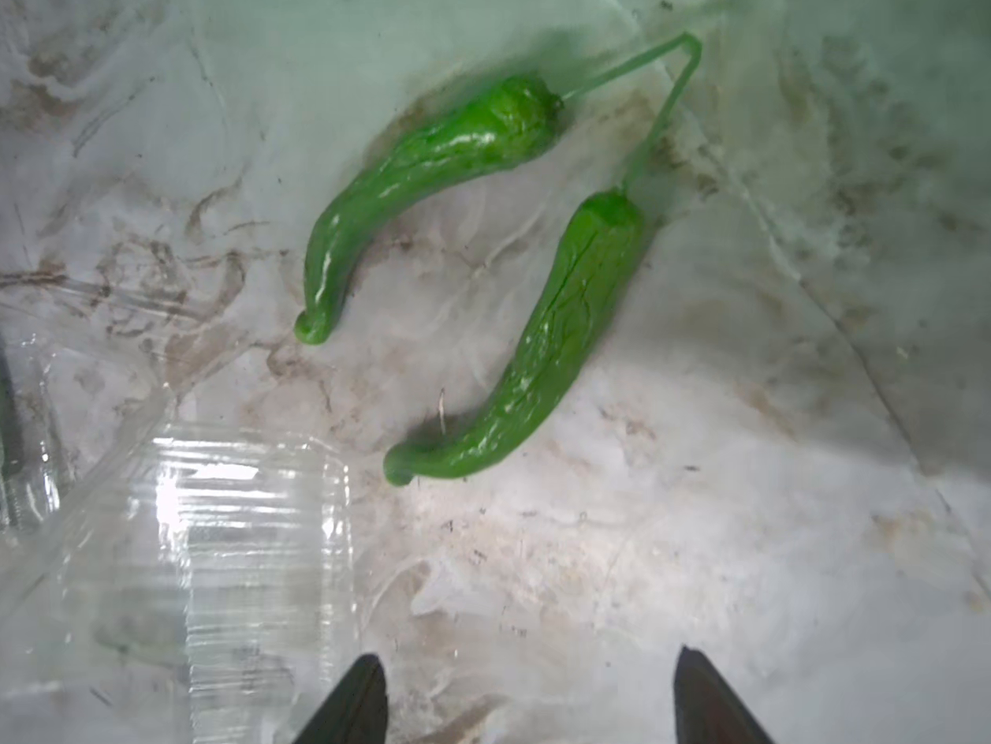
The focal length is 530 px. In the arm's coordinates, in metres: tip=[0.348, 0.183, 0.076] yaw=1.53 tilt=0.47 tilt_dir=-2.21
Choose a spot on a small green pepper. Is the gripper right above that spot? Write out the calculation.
Small green pepper: at (502, 131)
Spot straight below the gripper: (617, 530)
Offset right in the picture ≈ -0.026 m
Offset up in the picture ≈ 0.096 m
Picture right, in the arm's axes = (cos(yaw), sin(yaw)) = (cos(1.53), sin(1.53)) = (0.041, 0.999)
Picture up, in the arm's axes = (-sin(yaw), cos(yaw)) = (-0.999, 0.041)
Move = offset right * picture right + offset up * picture up = -0.026 * (0.041, 0.999) + 0.096 * (-0.999, 0.041) = (-0.097, -0.022) m
New position = tip + move = (0.348, 0.183) + (-0.097, -0.022) = (0.251, 0.161) m
Length of the move = sqrt((-0.097)^2 + (-0.022)^2) = 0.099 m
Lined up (within 0.02 m)? 0.099 >= 0.02, so no
